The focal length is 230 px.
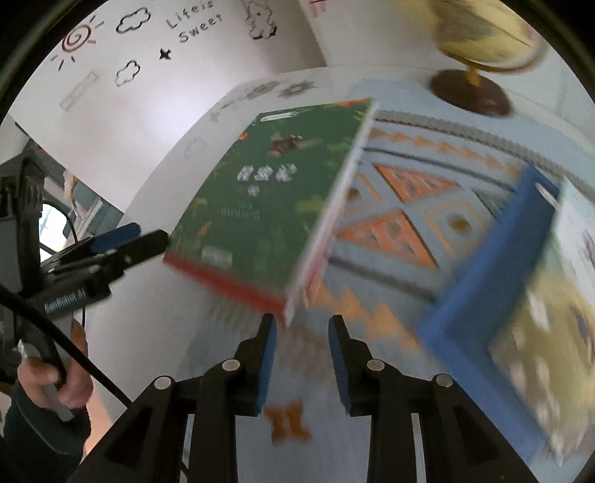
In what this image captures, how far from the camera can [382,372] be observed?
71 millimetres

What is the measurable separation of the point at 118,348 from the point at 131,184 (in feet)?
3.837

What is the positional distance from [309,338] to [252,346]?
0.253 ft

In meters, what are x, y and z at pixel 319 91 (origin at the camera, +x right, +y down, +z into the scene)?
(0.033, -0.297, 0.315)

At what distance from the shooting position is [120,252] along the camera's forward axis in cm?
11.3

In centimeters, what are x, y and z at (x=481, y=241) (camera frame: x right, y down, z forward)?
(14.1, -1.7, 13.7)

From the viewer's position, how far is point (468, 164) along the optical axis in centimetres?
16.5

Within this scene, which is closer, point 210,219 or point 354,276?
point 354,276

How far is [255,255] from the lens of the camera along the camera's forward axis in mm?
160

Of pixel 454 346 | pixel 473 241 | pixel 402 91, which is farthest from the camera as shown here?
pixel 402 91

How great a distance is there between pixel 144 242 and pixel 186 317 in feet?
0.349

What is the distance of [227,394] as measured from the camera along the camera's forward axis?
0.205ft

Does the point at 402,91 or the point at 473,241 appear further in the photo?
the point at 402,91

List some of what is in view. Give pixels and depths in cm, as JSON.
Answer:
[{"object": "blue book holder", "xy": [483, 275], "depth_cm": 12.4}]

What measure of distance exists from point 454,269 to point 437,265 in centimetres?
1.4

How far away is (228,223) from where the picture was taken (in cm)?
18.6

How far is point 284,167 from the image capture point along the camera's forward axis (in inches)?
7.33

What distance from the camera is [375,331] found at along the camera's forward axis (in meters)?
0.145
